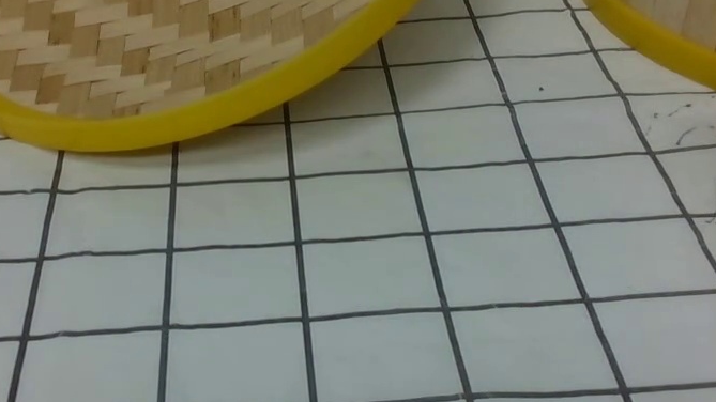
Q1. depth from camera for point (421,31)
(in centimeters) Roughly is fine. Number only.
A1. 46

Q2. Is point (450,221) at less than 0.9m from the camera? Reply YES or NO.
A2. YES

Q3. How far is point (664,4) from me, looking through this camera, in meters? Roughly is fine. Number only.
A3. 0.42

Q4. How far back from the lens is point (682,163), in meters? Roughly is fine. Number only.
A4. 0.38

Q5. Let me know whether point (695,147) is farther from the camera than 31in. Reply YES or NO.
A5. NO

